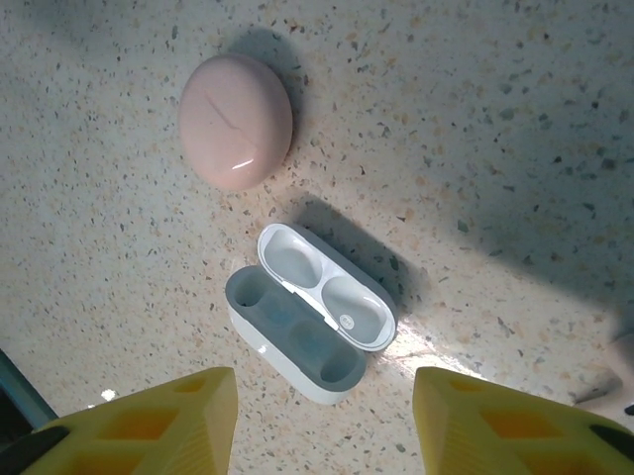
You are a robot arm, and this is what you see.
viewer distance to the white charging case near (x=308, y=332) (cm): 14
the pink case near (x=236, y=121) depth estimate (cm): 13
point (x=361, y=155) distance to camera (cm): 14
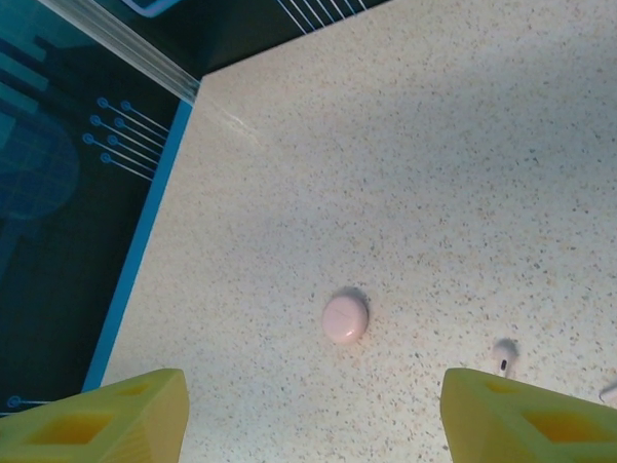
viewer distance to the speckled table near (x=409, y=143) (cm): 44
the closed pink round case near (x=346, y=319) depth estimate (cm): 39
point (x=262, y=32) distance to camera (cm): 66
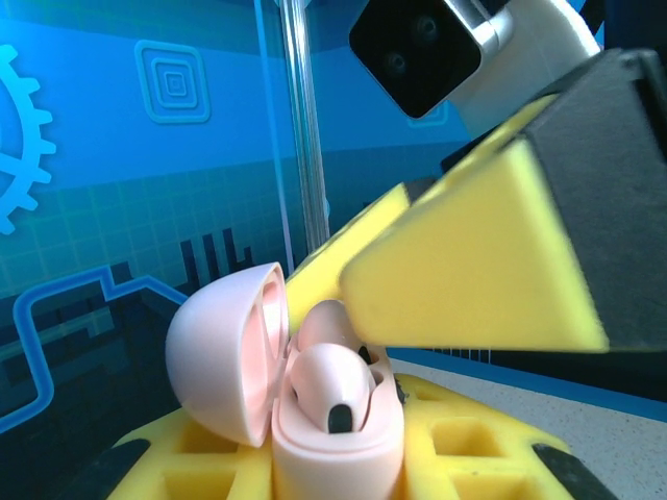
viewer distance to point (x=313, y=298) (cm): 12
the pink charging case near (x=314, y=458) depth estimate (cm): 5
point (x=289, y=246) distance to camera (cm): 85
